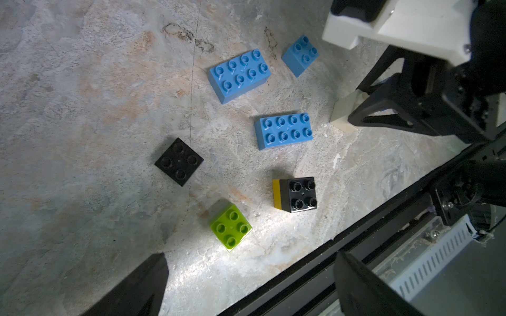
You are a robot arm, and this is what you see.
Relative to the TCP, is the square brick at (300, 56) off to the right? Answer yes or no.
yes
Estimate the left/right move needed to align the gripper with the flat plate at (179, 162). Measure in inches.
left by 2.6 in
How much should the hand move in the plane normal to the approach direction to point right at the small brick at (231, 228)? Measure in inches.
left by 0.7 in, then down by 1.8 in
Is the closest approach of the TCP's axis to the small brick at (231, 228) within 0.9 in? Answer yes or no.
no
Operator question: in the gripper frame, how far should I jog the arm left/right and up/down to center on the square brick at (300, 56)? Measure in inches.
right by 2.5 in, then up by 3.8 in
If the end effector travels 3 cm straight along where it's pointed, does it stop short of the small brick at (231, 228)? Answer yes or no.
yes
